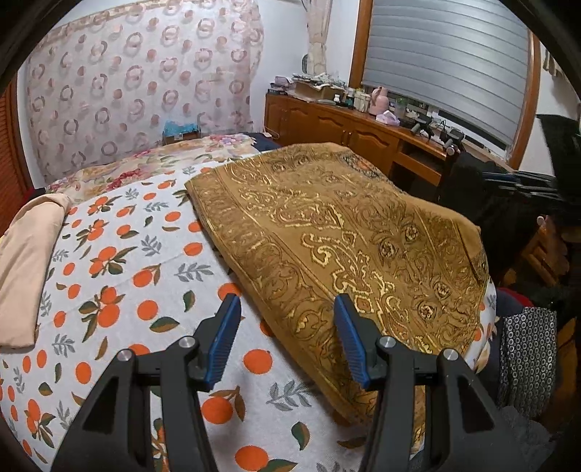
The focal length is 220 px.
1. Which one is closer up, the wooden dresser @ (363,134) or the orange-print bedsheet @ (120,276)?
orange-print bedsheet
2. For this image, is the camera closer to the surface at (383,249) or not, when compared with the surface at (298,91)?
Yep
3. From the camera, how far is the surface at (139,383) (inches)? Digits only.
2.1
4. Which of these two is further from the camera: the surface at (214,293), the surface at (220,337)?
surface at (214,293)
